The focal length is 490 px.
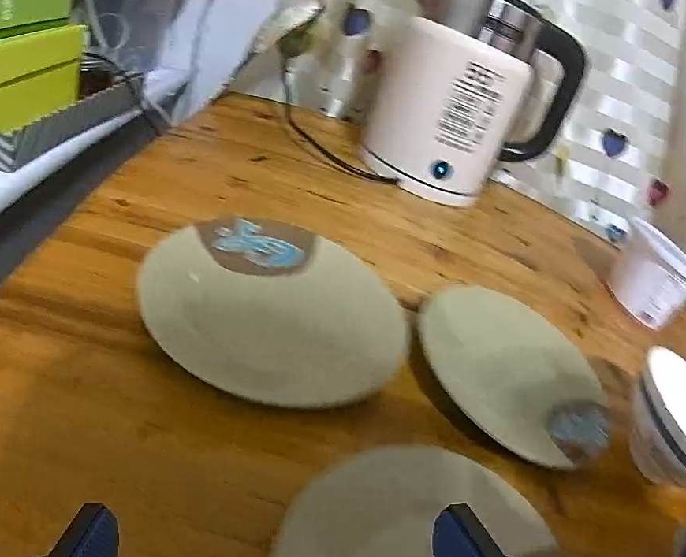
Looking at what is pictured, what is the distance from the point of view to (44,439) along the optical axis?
0.169 metres

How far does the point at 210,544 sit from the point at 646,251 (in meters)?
0.508

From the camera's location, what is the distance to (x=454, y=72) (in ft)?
1.409

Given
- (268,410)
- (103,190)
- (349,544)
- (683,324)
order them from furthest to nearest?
1. (683,324)
2. (103,190)
3. (268,410)
4. (349,544)

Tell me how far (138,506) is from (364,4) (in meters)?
0.606

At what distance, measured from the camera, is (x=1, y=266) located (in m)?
0.353

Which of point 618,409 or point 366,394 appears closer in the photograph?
point 366,394

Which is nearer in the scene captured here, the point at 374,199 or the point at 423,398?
the point at 423,398

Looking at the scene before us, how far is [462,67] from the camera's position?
0.425 m

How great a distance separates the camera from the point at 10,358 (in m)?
0.193

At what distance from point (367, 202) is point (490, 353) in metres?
0.191

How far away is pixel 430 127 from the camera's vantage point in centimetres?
46.4

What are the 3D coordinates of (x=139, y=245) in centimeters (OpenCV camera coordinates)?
(-12.8, -2.5, 29.1)

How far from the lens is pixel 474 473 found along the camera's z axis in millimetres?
216

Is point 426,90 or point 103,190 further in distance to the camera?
point 426,90

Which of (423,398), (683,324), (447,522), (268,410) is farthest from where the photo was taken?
(683,324)

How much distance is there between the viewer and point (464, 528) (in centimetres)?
9.4

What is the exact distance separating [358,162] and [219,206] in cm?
21.3

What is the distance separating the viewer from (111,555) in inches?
3.40

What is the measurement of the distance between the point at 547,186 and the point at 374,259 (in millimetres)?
432

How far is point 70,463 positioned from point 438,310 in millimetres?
229

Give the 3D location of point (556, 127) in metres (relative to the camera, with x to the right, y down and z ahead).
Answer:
(0.249, -0.185, 0.510)

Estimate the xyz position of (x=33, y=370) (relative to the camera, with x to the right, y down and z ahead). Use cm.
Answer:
(-14.6, 3.8, 19.3)
